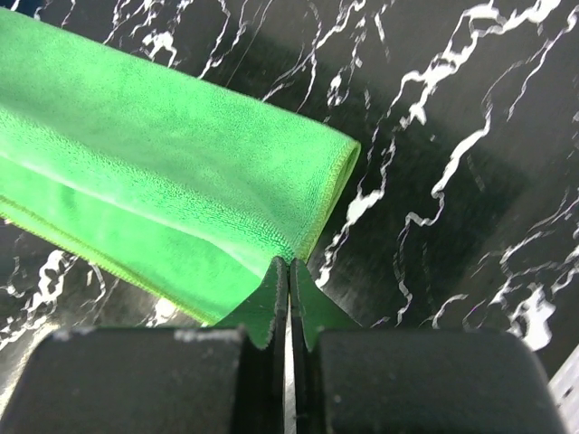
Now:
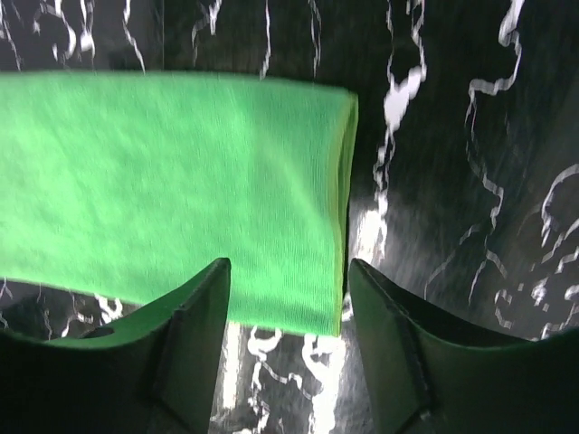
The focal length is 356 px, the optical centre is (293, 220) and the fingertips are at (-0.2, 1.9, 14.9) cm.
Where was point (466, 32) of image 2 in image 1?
[413, 180]
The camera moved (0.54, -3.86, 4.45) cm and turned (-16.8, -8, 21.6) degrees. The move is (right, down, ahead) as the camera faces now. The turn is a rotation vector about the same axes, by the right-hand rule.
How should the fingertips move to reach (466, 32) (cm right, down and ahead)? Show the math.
In image 1: (413, 180)
Lens distortion: small
Without the rotation = (413, 180) rotated by (16.8, 8, -21.6) degrees = (437, 3)
Shift in x = 437 - 466 = -29 px
Pixels from centre = 437 - 293 = 144 px
Depth = (focal length × move right - pixels from centre × move ahead) / shift = (356 × 0.54 - 144 × 4.45) / (-29) = (192.24 - 640.8) / (-29) = -448.56 / (-29) = 15.5 cm
Right of the camera ≈ 7.7 cm
Down from the camera ≈ -8.4 cm
From the fingertips = (right, down, depth) - fingertips = (7.7, -8.4, 15.5) - (-0.2, 1.9, 14.9) = (7.9, -10.3, 0.6) cm
Between the fingers? no
